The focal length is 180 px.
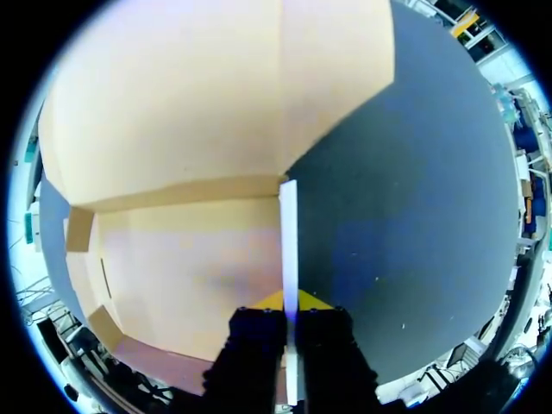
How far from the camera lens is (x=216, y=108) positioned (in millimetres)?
101

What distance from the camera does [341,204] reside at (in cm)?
10.8

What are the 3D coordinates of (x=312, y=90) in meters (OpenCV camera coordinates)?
(0.017, -0.093, 0.103)

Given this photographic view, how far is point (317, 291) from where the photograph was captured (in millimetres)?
111

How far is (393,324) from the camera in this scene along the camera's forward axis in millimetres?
115

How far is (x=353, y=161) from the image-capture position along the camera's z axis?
0.106 meters

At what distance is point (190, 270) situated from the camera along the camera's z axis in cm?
10.8

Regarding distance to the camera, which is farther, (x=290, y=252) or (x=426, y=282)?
(x=426, y=282)

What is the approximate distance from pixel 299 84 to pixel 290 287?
5.11 inches

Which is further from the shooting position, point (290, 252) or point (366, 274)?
point (366, 274)

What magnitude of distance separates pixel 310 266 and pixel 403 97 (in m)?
0.158

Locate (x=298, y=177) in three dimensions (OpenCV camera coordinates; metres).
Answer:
(0.006, -0.027, 0.106)

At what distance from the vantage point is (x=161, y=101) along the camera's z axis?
9.9cm

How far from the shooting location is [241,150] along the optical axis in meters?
0.104

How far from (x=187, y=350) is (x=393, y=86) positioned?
0.294m

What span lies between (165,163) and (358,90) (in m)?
0.154

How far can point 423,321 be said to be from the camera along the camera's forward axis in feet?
0.384

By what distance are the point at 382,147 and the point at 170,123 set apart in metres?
0.158

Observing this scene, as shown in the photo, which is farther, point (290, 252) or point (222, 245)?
point (222, 245)

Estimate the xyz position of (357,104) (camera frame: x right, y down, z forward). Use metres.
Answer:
(0.050, -0.085, 0.104)
